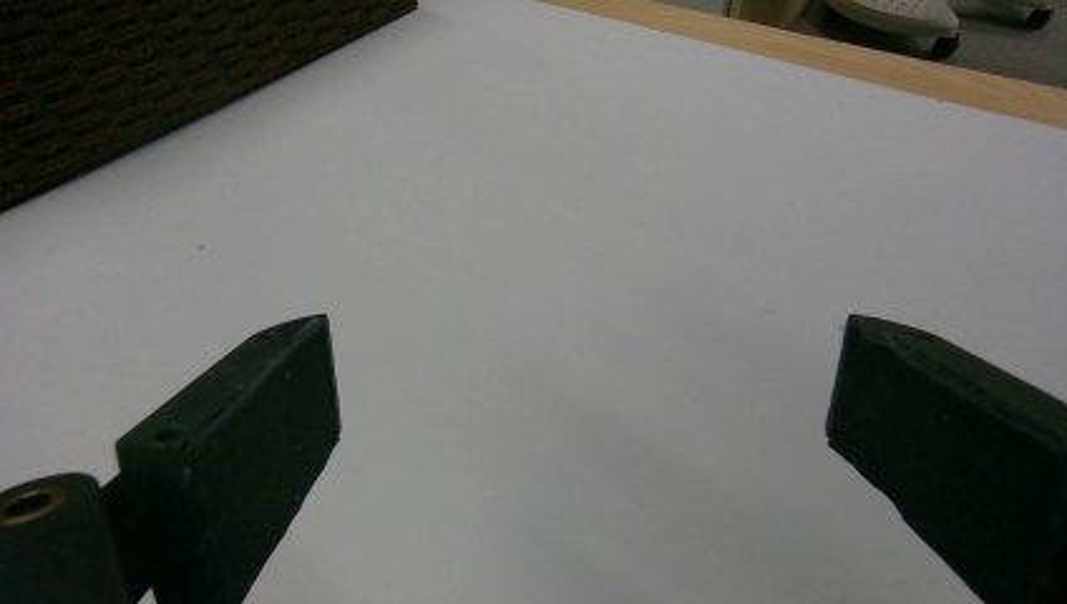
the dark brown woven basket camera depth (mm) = 341
